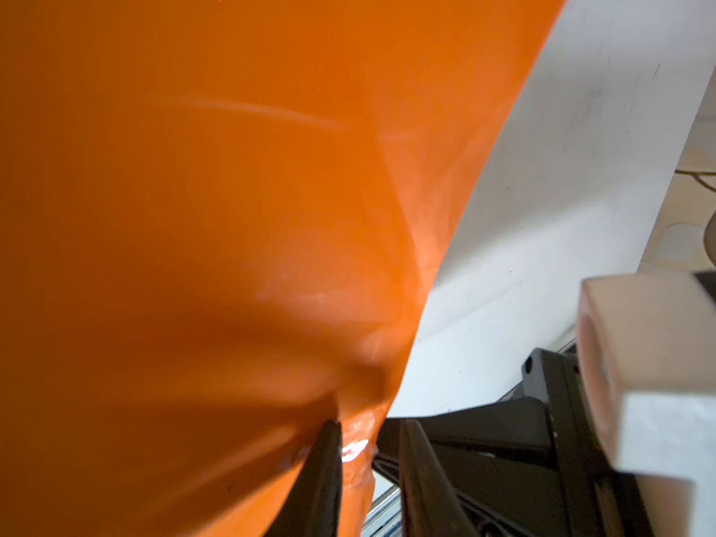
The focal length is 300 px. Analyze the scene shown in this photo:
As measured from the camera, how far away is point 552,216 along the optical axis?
0.261 meters

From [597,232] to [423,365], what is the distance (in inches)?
10.23

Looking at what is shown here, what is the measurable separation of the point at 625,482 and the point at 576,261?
11.60 inches

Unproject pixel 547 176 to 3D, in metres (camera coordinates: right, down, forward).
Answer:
(0.153, -0.070, 0.234)

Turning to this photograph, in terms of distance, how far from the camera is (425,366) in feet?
0.801

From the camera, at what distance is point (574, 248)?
12.18 inches

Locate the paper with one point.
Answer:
(176, 233)

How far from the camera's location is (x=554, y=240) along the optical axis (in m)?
0.279

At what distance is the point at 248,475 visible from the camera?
9.4 centimetres

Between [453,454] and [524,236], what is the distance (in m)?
0.193

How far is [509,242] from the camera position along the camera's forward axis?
0.789ft

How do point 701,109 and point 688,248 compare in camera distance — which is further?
point 688,248

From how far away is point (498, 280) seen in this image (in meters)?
0.253

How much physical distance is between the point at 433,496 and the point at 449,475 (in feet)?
0.192

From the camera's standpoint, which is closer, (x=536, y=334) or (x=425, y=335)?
(x=425, y=335)

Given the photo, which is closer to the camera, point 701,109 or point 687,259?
point 701,109

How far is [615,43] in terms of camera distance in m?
0.217

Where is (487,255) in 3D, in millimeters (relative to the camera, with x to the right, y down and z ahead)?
(103, -10, 231)
